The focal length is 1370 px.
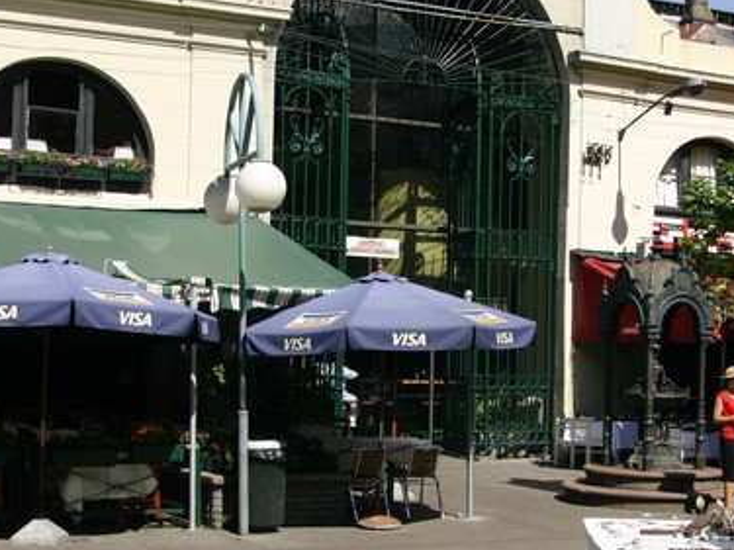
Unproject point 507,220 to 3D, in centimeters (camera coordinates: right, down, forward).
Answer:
(228, -88, 2209)

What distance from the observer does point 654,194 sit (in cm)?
2258

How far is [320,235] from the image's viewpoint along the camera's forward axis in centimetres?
1989

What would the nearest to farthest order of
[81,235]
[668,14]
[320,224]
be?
[81,235] < [320,224] < [668,14]

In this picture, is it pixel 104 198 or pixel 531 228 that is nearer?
pixel 104 198

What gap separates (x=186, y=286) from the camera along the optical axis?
14474 mm

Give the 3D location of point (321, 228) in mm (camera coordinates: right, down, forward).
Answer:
(-654, -682, 19926)

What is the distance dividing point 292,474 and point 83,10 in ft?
23.2

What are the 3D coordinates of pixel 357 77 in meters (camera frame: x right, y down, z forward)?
(-0.15, -3.00, 20.81)

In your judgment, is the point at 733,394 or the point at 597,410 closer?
the point at 733,394

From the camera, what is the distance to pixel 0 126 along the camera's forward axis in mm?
17659

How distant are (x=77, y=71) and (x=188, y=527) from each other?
6.99m

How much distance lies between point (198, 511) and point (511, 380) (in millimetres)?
8455

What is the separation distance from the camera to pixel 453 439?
2126 centimetres

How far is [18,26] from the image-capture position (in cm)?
1758

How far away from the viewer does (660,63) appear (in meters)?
22.5

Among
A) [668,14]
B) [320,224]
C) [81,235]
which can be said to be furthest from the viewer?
[668,14]

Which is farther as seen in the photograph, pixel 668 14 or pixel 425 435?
pixel 668 14

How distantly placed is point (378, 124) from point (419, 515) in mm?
7793

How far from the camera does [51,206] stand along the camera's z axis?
1739cm

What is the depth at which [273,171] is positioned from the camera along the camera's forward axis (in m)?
13.0

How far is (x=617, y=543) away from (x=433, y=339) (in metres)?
6.90

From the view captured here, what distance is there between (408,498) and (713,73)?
10704 millimetres
